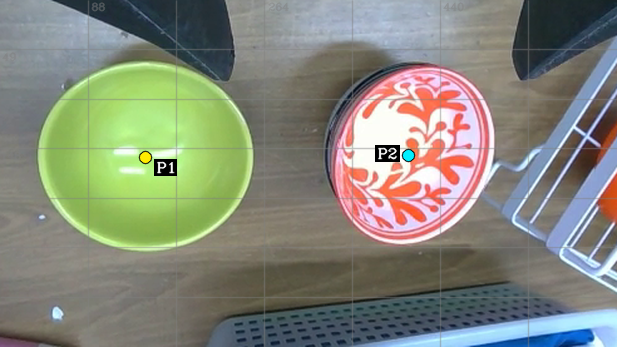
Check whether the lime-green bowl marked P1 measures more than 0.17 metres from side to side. No.
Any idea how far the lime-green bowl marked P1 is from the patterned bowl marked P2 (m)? Approximately 0.174 metres.
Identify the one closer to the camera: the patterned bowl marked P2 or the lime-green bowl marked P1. The lime-green bowl.
